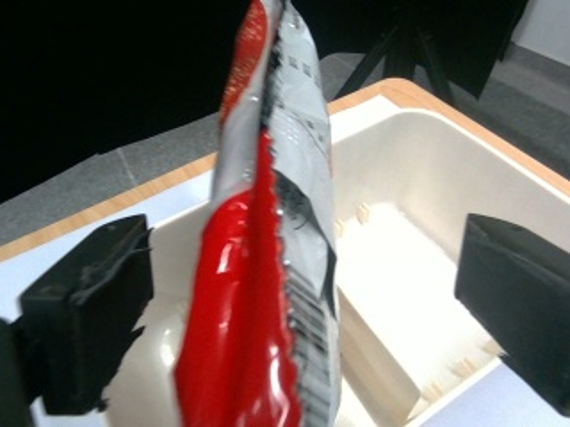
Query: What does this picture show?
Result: It shows a glossy packet between two dark gripper fingers, above an open pale container on a table.
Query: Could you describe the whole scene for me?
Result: A shiny red and silver packet stands out in the foreground, with dark gripper fingers on either side of it. Behind it is an open, cream-coloured plastic container on a pale table with a wood-toned edge. Beyond the table there is a grey floor and a large black area.
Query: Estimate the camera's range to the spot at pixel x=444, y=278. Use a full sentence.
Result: Along the camera's viewing axis, the spot at pixel x=444, y=278 is 27.4 centimetres out.
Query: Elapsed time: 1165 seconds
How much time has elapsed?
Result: The elapsed time is 1165 seconds.
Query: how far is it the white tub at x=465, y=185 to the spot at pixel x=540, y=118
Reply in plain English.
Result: Straight-line distance, the white tub at x=465, y=185 to the spot at pixel x=540, y=118: 135.8 centimetres.
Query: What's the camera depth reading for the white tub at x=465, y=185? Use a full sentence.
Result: The depth at the white tub at x=465, y=185 is 24.9 centimetres.
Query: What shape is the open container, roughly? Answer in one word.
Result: Rectangular
